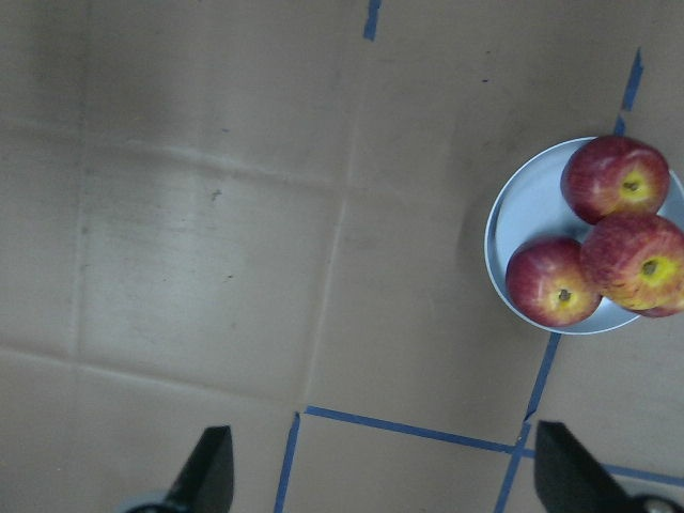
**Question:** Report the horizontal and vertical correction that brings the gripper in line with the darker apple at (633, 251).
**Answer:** right: 0.188 m, up: 0.043 m

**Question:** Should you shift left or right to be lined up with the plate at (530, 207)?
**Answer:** right

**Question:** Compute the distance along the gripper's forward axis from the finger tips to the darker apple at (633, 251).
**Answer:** around 0.193 m

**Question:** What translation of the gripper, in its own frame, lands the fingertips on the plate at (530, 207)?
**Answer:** right: 0.157 m, up: 0.073 m, forward: 0.308 m

